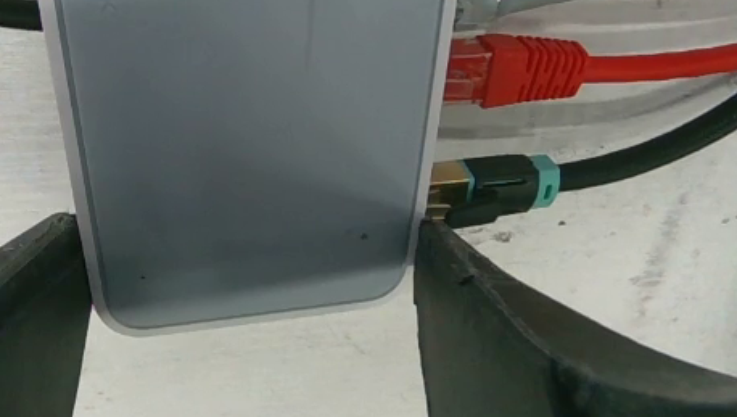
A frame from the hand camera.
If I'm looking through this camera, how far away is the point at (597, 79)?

Seen from the camera, the point at (597, 79) lies at a depth of 15.7 cm.

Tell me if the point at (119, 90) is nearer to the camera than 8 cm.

No.

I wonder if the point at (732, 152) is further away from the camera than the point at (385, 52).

Yes.

